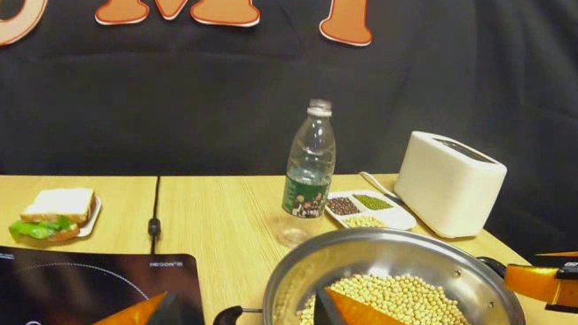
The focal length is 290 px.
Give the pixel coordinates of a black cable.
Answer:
(155, 205)

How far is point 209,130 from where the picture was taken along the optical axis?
650 mm

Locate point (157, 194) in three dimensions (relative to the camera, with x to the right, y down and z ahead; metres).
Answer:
(-0.256, 0.072, 0.510)

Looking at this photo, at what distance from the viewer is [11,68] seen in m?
0.39

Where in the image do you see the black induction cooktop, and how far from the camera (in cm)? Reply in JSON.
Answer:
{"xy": [27, 293], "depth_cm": 16.2}

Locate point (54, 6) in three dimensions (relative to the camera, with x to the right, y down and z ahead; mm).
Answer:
(-503, -420, 378)

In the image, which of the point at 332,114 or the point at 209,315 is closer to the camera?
the point at 209,315

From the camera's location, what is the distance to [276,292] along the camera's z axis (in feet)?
0.75

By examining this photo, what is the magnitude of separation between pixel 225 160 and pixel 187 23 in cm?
38.7

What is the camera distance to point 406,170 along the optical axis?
60.4cm

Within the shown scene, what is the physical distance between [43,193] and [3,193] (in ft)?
0.60

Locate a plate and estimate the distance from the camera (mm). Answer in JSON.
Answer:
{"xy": [90, 223], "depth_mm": 354}

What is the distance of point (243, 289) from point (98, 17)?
66.1 centimetres

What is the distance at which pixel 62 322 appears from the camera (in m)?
0.15

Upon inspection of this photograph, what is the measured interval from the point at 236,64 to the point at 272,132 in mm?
211

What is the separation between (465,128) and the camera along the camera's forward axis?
3.117 feet

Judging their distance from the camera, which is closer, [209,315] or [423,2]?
[209,315]

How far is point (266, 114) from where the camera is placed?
68.2 cm

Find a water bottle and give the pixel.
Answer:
[310, 162]

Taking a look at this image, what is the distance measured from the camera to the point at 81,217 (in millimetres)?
327

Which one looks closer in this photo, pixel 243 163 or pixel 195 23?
pixel 195 23

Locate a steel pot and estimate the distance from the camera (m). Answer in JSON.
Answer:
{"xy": [383, 254], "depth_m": 0.348}

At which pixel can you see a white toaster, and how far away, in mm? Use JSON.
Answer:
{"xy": [450, 184], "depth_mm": 460}
